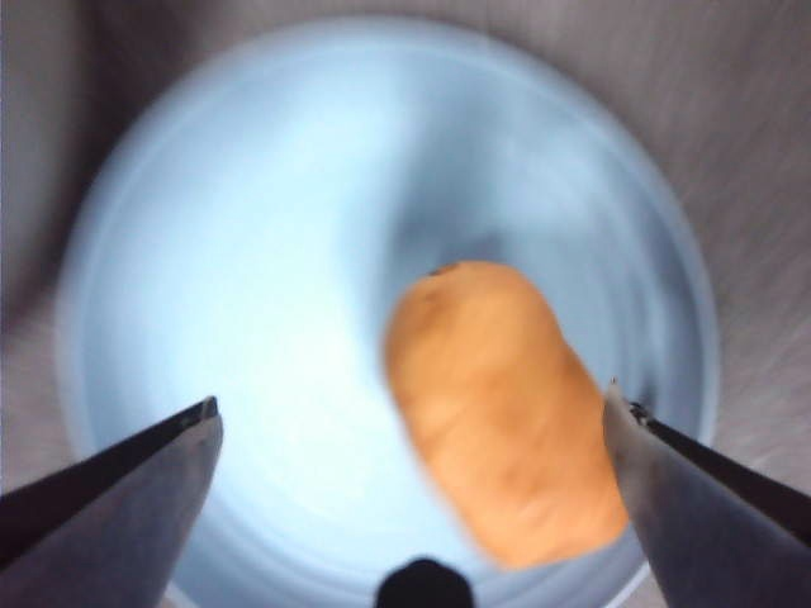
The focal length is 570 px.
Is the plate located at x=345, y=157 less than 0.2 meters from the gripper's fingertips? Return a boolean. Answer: true
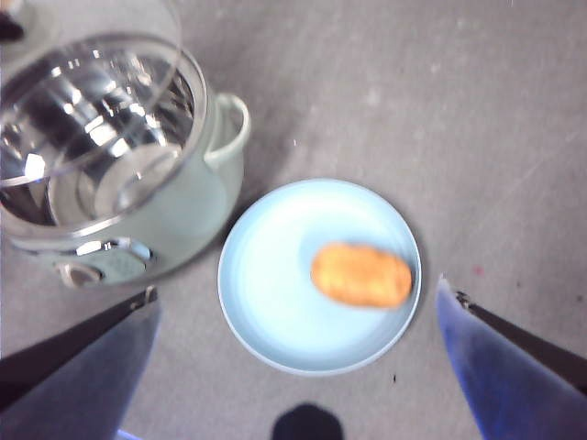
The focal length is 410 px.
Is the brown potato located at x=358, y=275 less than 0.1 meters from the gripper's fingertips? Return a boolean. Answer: false
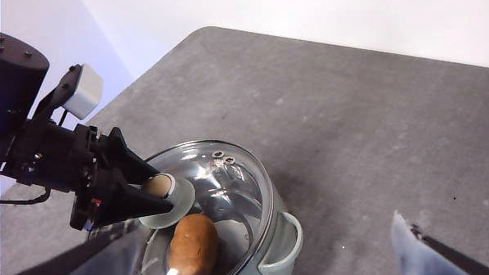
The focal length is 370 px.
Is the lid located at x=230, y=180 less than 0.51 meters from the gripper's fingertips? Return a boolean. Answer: true
